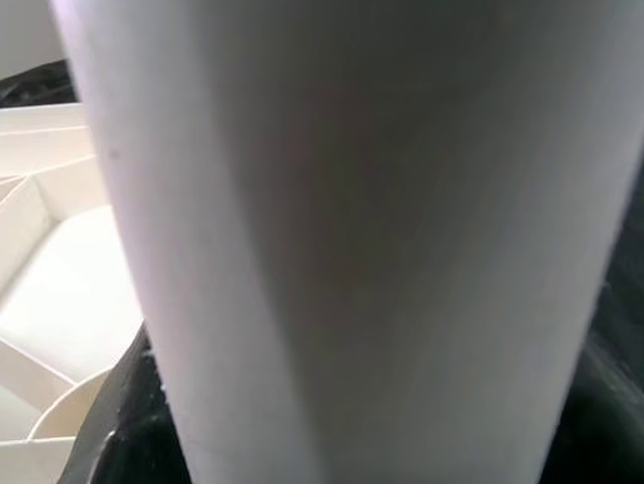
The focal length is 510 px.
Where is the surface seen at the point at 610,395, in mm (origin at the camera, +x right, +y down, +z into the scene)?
(35, 18, 64)

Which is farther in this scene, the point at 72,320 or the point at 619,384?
the point at 72,320

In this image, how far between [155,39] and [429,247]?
0.102 ft

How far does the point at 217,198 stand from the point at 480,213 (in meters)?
0.025

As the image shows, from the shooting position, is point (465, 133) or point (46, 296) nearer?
point (465, 133)

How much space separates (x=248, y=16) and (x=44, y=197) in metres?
0.321

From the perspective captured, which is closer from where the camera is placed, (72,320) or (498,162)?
(498,162)

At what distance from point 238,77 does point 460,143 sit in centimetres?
2.0

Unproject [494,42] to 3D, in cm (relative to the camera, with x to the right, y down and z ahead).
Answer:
(1.4, -1.6, 4.0)

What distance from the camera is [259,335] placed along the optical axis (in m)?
0.054

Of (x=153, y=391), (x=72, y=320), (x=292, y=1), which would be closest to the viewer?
(x=292, y=1)

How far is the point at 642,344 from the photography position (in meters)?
0.239

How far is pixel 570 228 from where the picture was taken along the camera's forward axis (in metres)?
0.051

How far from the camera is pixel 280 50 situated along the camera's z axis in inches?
1.61

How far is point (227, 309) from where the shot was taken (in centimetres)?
5.3

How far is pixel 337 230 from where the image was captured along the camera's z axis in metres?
0.047

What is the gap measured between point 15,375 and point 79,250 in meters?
0.093

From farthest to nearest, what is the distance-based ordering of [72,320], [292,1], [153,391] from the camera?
1. [72,320]
2. [153,391]
3. [292,1]

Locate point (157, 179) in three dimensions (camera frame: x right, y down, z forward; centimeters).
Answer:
(-1.7, -0.6, 5.0)

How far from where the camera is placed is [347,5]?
0.039 metres

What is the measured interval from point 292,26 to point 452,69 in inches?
0.53

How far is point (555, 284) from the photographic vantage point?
0.177 ft

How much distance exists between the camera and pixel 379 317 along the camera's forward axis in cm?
5.2
